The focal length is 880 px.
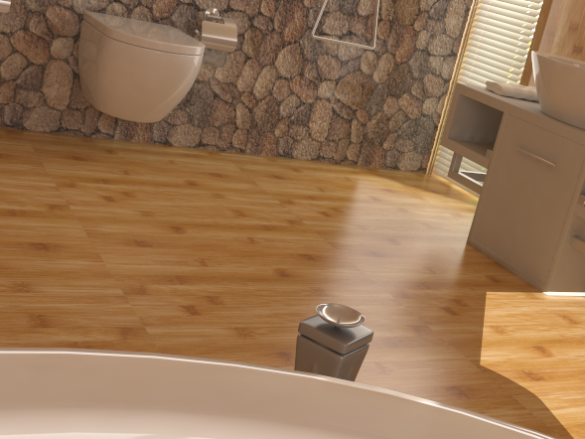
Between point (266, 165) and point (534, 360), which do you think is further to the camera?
point (266, 165)

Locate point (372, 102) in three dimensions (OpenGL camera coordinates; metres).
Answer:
(0.38, 0.55, -4.15)

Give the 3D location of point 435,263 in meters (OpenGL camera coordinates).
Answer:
(0.50, -0.16, -3.08)

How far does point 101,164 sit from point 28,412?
297cm

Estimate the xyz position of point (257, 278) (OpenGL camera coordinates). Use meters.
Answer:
(-0.10, -0.17, -2.58)

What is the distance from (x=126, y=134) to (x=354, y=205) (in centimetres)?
99

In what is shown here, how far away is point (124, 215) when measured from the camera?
2849mm

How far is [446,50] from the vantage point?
13.8 ft

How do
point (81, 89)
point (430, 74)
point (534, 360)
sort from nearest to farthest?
point (534, 360)
point (81, 89)
point (430, 74)

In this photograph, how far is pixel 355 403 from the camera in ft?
1.67

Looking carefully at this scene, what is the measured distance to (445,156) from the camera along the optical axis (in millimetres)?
4363

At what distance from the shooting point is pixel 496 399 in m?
2.16

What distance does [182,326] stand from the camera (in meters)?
2.17

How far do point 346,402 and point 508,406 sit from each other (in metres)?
1.73

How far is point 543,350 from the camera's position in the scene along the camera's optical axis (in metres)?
2.53

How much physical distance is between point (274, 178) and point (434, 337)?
4.68 feet

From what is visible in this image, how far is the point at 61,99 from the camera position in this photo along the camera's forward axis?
11.6 ft

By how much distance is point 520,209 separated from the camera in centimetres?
315

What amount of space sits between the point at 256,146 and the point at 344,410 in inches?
138

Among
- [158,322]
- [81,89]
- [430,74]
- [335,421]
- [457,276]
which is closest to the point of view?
[335,421]

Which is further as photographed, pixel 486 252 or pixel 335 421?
pixel 486 252

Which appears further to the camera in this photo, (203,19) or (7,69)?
(203,19)

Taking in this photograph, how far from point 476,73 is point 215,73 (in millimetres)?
1280
